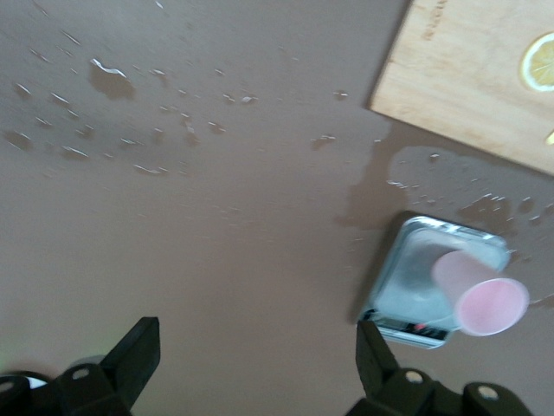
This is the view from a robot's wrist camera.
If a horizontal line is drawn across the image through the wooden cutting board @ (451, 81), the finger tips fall below it.
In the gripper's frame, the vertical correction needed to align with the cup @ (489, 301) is 2.0 inches down.
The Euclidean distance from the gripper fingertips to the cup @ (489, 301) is 12.2 inches.
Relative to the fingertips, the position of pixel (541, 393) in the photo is lower.
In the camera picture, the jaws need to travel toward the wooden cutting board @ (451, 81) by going up.
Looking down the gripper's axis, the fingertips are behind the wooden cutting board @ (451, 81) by 8.8 inches.
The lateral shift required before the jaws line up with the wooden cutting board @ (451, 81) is 7.9 inches right.
